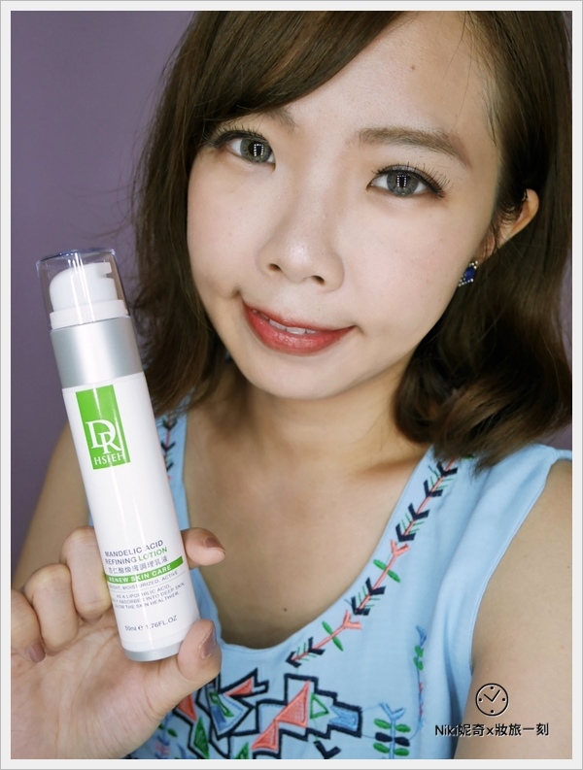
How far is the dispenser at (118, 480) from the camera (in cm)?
28.7
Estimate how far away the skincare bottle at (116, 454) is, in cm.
28.7
